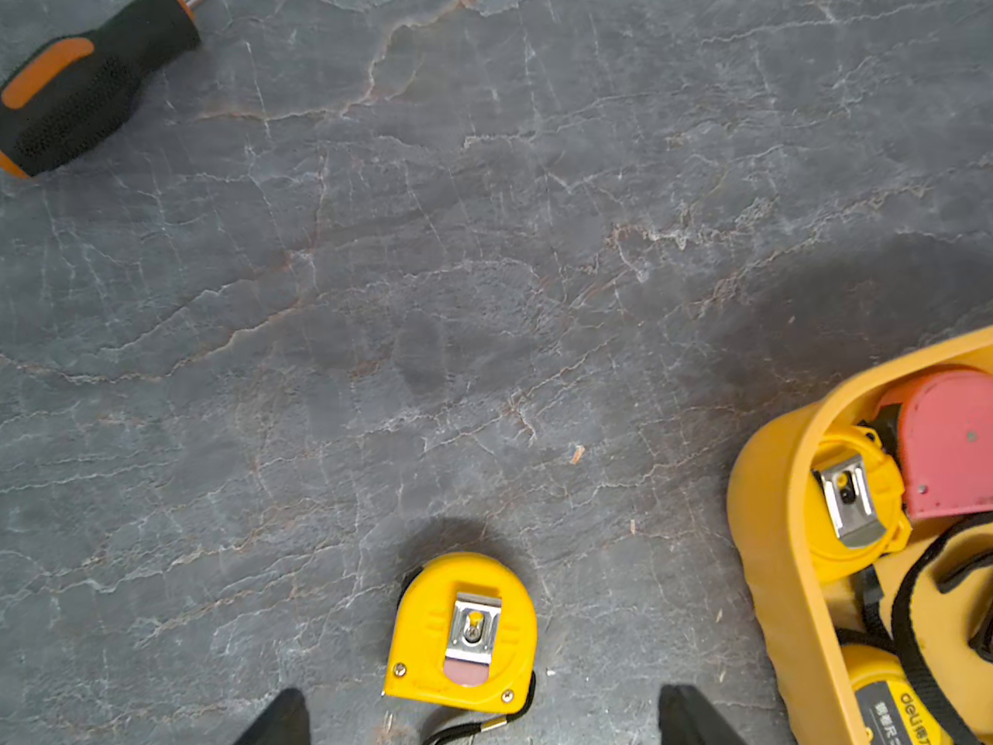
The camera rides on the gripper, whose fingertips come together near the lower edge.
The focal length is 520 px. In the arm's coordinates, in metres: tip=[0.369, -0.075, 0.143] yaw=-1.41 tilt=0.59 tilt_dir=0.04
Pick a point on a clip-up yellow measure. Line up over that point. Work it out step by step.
Clip-up yellow measure: at (464, 643)
Spot straight below the gripper: (456, 602)
Offset right in the image ≈ 0.004 m
Offset up in the image ≈ -0.015 m
Image right, in the arm's axes = (cos(yaw), sin(yaw)) = (cos(-1.41), sin(-1.41)) = (0.160, -0.987)
Image up, in the arm's axes = (-sin(yaw), cos(yaw)) = (0.987, 0.160)
Move = offset right × image right + offset up × image up = 0.004 × (0.160, -0.987) + (-0.015) × (0.987, 0.160) = (-0.014, -0.006) m
Target = tip + move = (0.369, -0.075) + (-0.014, -0.006) = (0.355, -0.081) m
Distance to move = √((-0.014)² + (-0.006)²) = 0.015 m
Lined up before moving (within 0.02 m)? 0.015 < 0.02, so yes
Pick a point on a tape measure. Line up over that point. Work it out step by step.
Tape measure: at (908, 740)
Spot straight below the gripper: (456, 602)
Offset right in the image ≈ 0.179 m
Offset up in the image ≈ -0.052 m
Image right, in the arm's axes = (cos(yaw), sin(yaw)) = (cos(-1.41), sin(-1.41)) = (0.160, -0.987)
Image up, in the arm's axes = (-sin(yaw), cos(yaw)) = (0.987, 0.160)
Move = offset right × image right + offset up × image up = 0.179 × (0.160, -0.987) + (-0.052) × (0.987, 0.160) = (-0.023, -0.185) m
Target = tip + move = (0.369, -0.075) + (-0.023, -0.185) = (0.346, -0.260) m
Distance to move = √((-0.023)² + (-0.185)²) = 0.186 m
Lined up before moving (within 0.02 m)? 0.186 ≥ 0.02, so no
